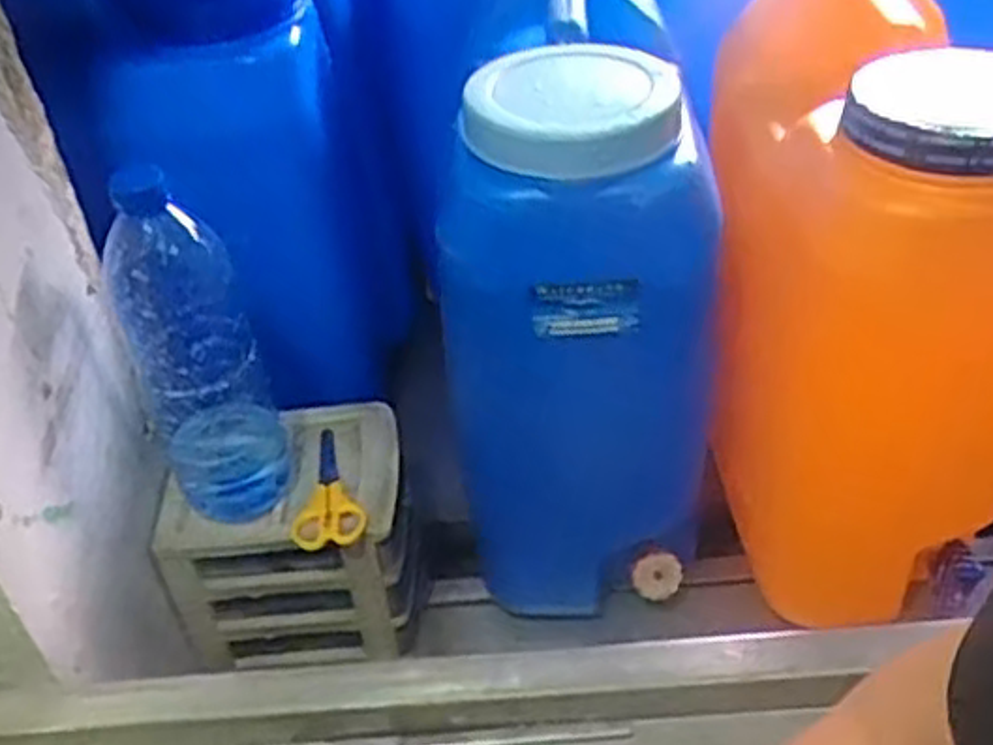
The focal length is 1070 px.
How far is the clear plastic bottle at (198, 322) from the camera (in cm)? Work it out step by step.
Endpoints: (128, 166), (250, 522)
Physical size ≈ 24.4 cm
Apparent size = √((250 - 128)² + (522 - 166)²) = 376 px
Distance from the camera = focal length × physical size / apparent size = 1070 × 24.4 / 376 = 69.4 cm
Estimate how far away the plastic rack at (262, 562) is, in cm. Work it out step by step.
Endpoints: (152, 536), (419, 535)
Physical size ≈ 20.5 cm
Apparent size = √((419 - 152)² + (536 - 535)²) = 267 px
Distance from the camera = focal length × physical size / apparent size = 1070 × 20.5 / 267 = 82.2 cm
